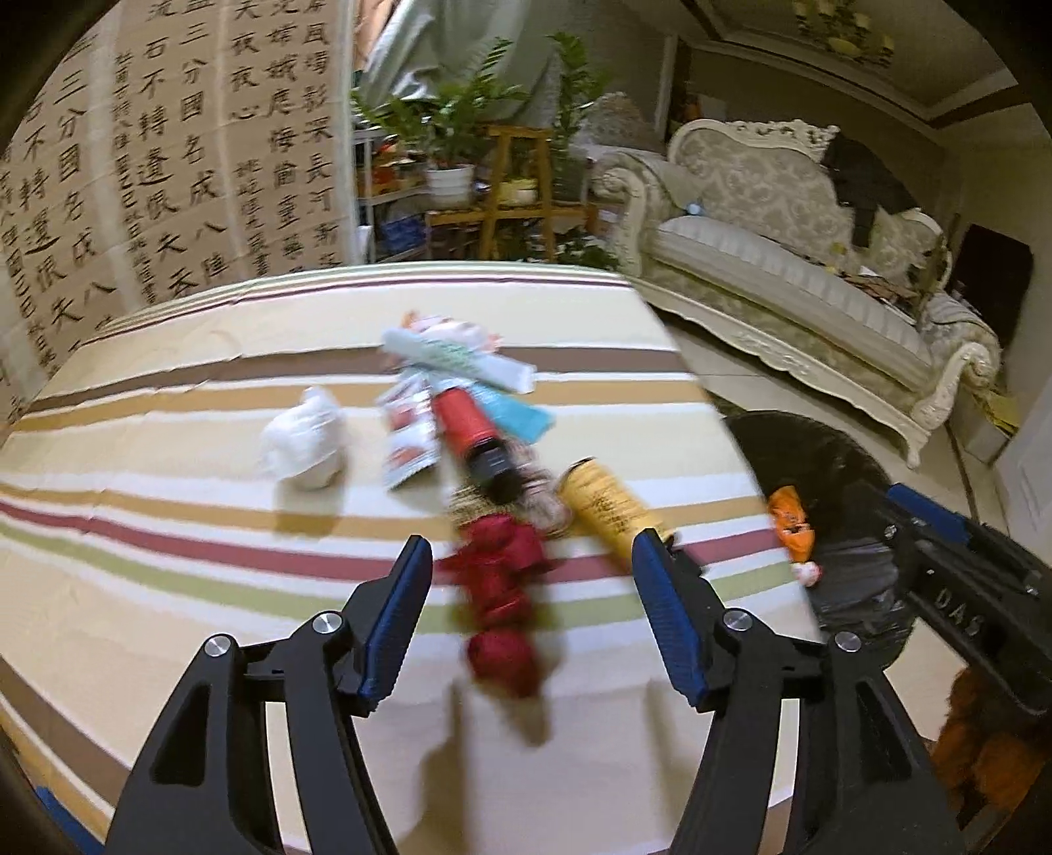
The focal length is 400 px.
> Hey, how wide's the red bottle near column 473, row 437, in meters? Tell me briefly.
Just about 0.020 metres.
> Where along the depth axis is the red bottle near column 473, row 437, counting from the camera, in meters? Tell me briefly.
Approximately 0.172 metres.
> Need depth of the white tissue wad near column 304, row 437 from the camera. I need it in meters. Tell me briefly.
0.158 metres from the camera.
